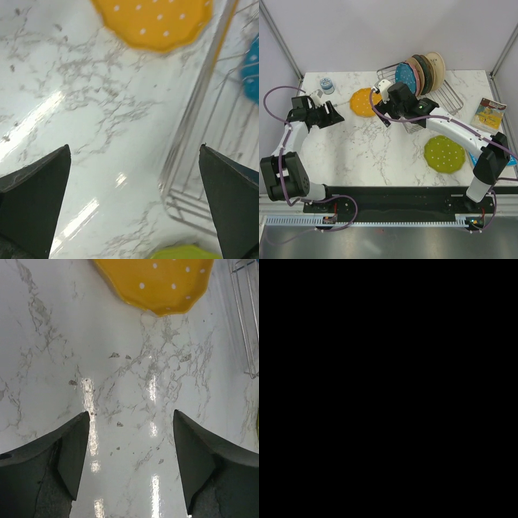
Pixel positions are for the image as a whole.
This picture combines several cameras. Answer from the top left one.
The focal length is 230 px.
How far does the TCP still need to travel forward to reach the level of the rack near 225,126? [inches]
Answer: approximately 6.1 in
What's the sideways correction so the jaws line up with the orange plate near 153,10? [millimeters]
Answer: right: 29 mm
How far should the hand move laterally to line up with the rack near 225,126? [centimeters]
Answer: right: 15.0 cm
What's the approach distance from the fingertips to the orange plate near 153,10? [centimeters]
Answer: approximately 28.1 cm
